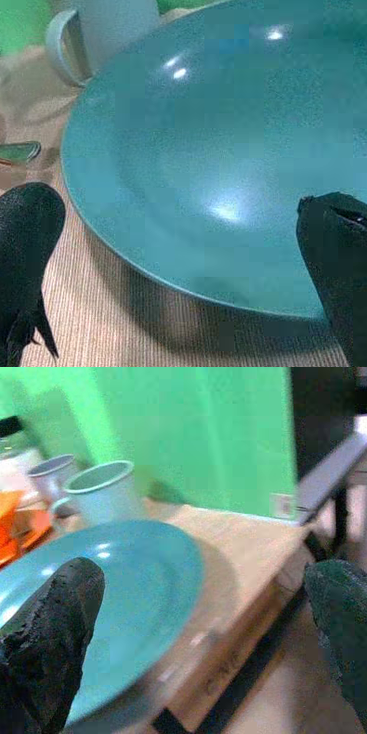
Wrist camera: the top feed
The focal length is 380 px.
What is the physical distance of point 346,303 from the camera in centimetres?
8.2

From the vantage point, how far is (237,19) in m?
0.255

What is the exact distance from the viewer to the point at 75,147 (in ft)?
0.628

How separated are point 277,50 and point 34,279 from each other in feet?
0.721

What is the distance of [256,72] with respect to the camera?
0.242 m

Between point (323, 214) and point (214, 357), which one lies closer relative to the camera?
point (323, 214)

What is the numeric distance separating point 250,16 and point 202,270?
18.5 centimetres

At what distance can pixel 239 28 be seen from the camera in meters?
0.255

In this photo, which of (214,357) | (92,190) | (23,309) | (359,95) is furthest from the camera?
(359,95)

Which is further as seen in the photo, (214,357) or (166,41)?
(166,41)

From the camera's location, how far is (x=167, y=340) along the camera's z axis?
0.484 ft

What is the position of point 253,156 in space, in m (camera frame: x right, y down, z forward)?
(0.035, -0.014, 0.199)

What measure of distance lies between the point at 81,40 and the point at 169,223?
5.76 inches

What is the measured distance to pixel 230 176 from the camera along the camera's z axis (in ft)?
0.635

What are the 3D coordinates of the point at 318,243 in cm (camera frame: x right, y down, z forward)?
(3.2, 1.4, 9.3)

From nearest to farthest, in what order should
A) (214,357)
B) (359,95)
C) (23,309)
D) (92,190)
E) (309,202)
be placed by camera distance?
(23,309) → (309,202) → (214,357) → (92,190) → (359,95)

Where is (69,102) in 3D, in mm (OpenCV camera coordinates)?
(-83, -59, 269)

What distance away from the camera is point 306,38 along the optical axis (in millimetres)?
245

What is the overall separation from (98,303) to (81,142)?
0.082m

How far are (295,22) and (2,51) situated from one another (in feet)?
0.893

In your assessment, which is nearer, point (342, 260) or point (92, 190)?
point (342, 260)

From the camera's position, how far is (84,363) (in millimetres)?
147

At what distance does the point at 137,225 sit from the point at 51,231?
0.072 meters
